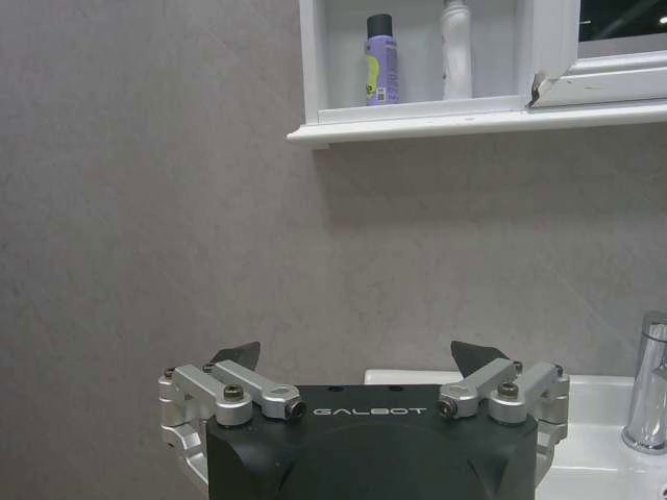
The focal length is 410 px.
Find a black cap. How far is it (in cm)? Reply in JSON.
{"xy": [379, 26], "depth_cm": 54.1}
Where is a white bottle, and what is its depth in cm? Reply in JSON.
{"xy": [454, 49], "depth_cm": 53.3}
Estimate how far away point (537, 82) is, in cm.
47.4
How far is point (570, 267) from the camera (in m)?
0.612
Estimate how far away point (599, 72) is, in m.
0.461
